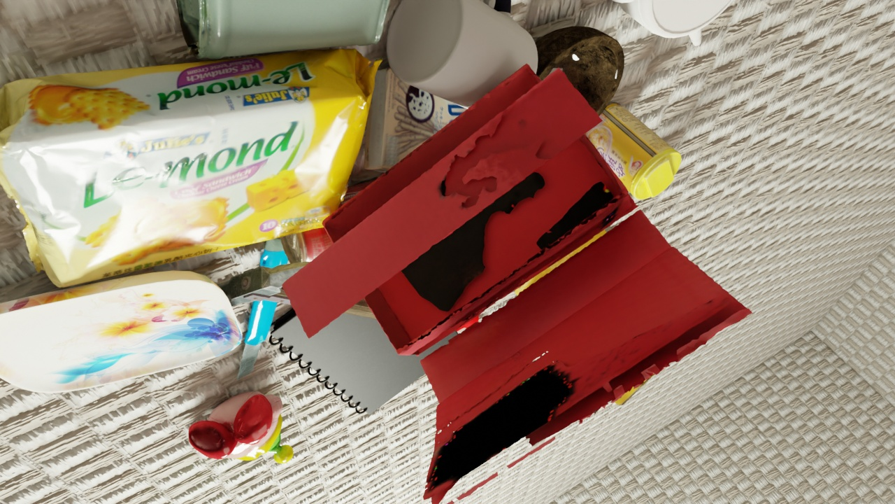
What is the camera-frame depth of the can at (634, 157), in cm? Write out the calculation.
Edges: (595, 126), (668, 186)
Actual span across the line of sight: about 10.9 cm
Span in pixels = sqrt((668 - 595)^2 + (186 - 126)^2) = 94 px
Focal length: about 640 px
Distance = focal length * actual span / span in pixels = 640 * 10.9 / 94 = 74.2 cm
